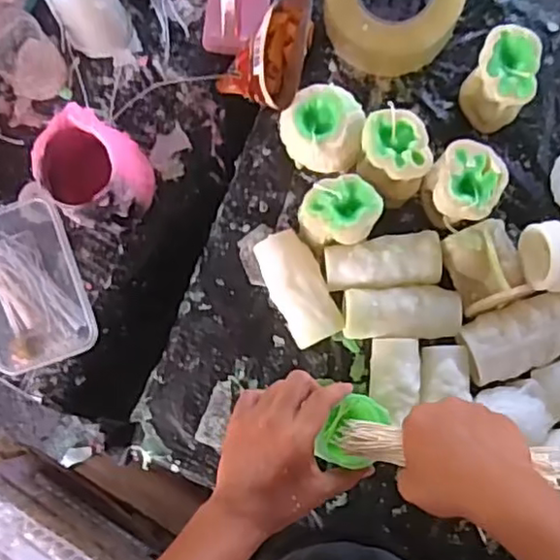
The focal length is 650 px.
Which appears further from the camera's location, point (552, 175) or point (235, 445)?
point (552, 175)

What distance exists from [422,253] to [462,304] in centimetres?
6.3

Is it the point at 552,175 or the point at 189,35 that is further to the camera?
the point at 189,35

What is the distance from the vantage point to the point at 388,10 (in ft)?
2.310

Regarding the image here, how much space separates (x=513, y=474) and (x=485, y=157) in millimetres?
301

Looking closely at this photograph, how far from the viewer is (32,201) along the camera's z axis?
69.8 centimetres

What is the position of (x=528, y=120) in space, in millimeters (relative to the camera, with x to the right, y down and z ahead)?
(252, -157, 680)

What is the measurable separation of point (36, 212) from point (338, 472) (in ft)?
1.380

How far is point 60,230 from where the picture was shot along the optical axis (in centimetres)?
65.7

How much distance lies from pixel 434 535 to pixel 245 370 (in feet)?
0.844

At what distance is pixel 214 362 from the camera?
2.194 ft

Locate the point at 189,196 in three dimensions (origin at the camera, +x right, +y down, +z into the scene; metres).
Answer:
(-0.097, -0.086, 0.719)

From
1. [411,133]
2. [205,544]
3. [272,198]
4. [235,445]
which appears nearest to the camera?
[205,544]

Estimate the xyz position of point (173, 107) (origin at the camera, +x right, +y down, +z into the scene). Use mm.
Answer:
(-112, -177, 714)

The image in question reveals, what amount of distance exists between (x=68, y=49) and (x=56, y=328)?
0.957 ft

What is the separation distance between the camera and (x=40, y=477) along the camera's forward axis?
931 mm

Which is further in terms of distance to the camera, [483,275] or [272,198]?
[272,198]

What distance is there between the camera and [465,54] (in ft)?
2.274

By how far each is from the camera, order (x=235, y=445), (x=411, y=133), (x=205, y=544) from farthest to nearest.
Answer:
(x=411, y=133) > (x=235, y=445) > (x=205, y=544)

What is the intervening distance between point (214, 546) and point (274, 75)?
1.492ft

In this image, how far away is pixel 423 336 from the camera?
0.628m

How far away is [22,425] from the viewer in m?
1.332

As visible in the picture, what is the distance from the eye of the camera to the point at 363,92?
2.304ft
